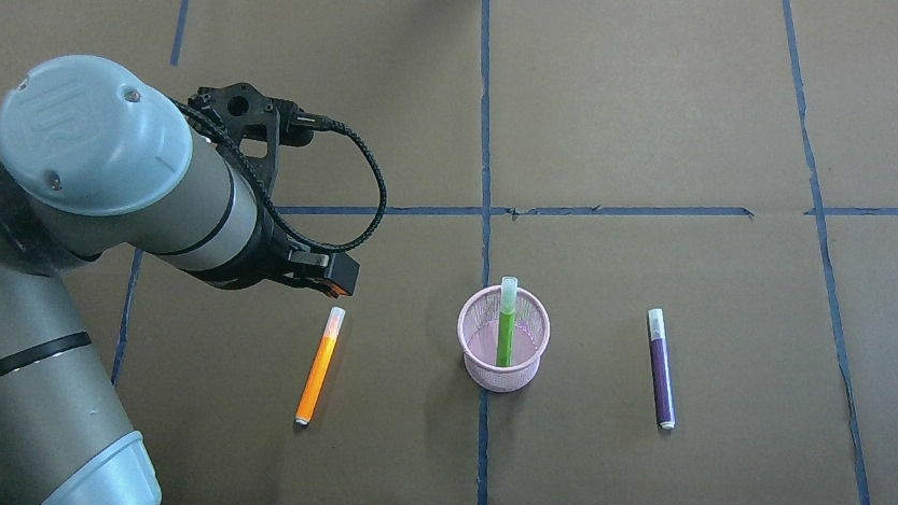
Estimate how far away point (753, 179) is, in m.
0.917
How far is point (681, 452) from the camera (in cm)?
79.6
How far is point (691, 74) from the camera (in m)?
0.973
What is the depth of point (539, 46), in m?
0.984
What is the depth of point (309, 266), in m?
0.569
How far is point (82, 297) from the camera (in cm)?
85.5
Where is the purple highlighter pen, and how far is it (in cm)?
(657, 318), 85.2 cm
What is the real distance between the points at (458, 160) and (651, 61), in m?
0.286
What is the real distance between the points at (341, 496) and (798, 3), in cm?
85.8
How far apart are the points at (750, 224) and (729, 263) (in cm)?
6.0
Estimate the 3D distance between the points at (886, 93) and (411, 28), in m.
0.619
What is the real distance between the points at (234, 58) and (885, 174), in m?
0.829
